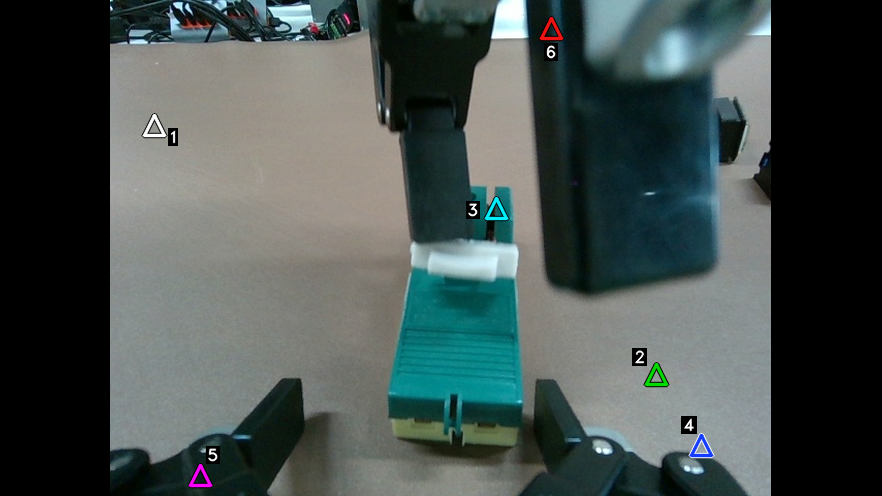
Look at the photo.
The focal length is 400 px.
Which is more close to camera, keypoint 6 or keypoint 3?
keypoint 6
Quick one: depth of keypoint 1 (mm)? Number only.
375
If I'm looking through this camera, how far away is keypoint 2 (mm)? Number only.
162
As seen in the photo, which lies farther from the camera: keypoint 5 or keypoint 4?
keypoint 4
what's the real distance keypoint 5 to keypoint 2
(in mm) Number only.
160
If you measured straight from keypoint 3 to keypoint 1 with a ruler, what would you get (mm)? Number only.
372
